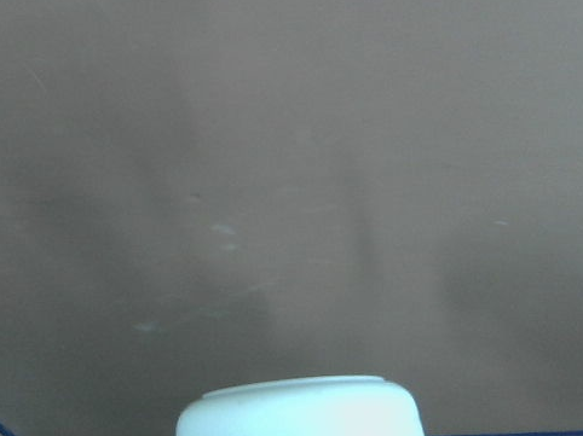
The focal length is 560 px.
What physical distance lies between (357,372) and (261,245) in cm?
11.2

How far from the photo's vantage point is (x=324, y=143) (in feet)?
0.554

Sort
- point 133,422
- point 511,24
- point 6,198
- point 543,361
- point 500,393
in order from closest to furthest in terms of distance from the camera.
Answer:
1. point 511,24
2. point 6,198
3. point 543,361
4. point 500,393
5. point 133,422

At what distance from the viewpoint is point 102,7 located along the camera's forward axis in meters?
0.137

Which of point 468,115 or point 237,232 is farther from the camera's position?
point 237,232

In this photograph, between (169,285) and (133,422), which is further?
(133,422)

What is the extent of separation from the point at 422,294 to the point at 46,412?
258 mm

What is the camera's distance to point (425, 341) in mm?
259

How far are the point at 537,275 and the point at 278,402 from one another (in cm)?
13.8

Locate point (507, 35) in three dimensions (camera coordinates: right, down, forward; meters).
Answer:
(0.053, -0.045, 0.139)

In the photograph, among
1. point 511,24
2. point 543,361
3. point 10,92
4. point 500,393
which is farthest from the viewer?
point 500,393

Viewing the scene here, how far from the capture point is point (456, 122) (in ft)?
0.528

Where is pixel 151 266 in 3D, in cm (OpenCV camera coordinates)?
(-5.6, 1.9, 22.3)

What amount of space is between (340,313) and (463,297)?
51 millimetres

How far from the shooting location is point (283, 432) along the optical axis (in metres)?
0.115

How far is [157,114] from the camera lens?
0.162 metres

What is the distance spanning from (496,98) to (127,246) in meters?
0.139

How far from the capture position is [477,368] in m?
0.278

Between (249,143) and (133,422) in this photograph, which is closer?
(249,143)

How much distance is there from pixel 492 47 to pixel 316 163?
60 millimetres

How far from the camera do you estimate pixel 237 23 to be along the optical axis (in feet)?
0.455

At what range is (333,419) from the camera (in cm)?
11.6

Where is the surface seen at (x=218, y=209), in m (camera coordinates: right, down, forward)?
(-0.025, -0.003, 0.194)
